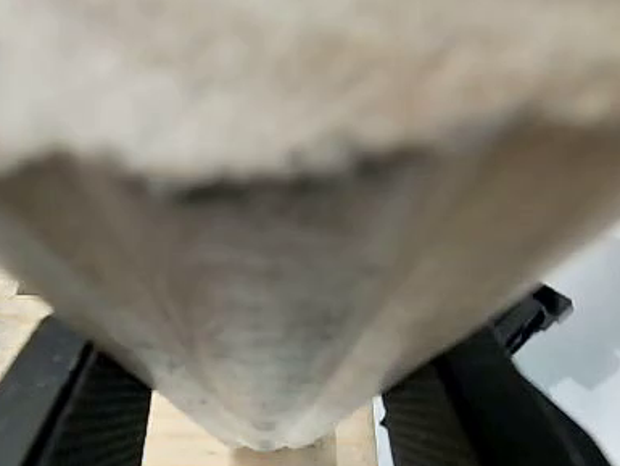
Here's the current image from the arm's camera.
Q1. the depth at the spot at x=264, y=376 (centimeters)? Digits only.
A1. 6.6

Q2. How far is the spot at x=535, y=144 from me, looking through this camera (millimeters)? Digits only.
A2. 39

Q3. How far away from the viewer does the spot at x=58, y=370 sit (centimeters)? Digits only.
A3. 5.8

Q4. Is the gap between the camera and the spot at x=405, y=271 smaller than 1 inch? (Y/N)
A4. N

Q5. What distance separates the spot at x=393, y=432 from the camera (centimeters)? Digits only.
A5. 8.0

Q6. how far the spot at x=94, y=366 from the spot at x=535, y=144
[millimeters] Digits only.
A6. 55

